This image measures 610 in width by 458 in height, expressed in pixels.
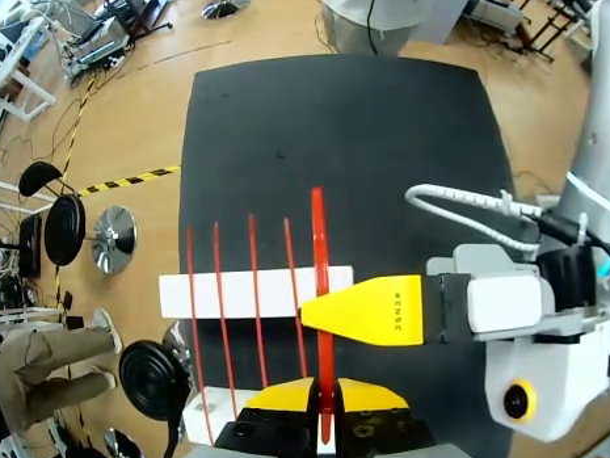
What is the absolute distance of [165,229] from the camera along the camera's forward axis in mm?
1306

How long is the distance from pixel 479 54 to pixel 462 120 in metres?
1.654

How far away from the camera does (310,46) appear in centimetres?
143.7

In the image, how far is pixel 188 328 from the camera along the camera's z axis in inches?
18.17

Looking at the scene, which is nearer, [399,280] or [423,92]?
[399,280]

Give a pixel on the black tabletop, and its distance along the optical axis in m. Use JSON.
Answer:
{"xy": [352, 120], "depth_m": 0.508}

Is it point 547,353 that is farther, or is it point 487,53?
point 487,53

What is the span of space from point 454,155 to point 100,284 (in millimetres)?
1762

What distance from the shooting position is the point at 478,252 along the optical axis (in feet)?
0.367

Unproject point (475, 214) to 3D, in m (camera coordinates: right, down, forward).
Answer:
(0.327, -0.036, 0.466)

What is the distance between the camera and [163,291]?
0.362 meters

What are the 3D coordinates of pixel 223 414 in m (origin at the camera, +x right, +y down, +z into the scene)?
(-0.130, 0.272, 0.339)

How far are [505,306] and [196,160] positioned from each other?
54.2cm

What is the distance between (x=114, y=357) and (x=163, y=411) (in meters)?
0.758

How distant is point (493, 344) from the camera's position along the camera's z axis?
0.136 m

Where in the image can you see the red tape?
(319, 278)

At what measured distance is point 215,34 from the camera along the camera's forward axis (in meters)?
1.515

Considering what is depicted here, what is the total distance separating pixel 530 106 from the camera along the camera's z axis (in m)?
1.345

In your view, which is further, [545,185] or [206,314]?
[545,185]
